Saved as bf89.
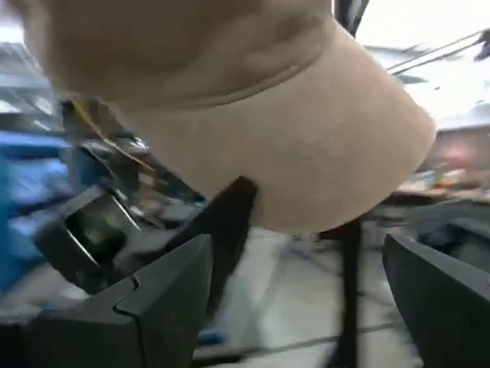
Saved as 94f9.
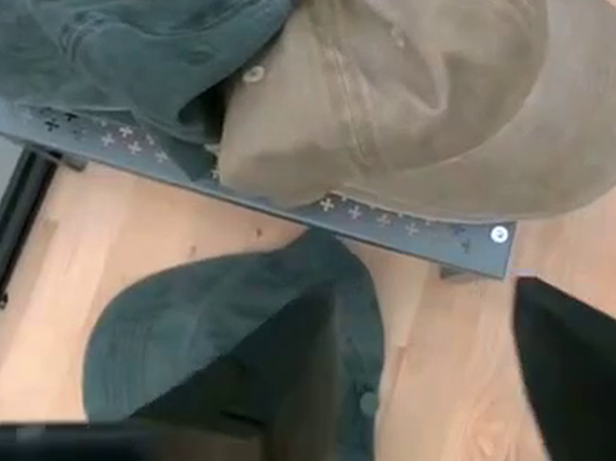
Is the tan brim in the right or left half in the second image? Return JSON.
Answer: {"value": "right"}
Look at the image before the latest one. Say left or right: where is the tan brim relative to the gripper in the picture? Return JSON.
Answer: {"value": "right"}
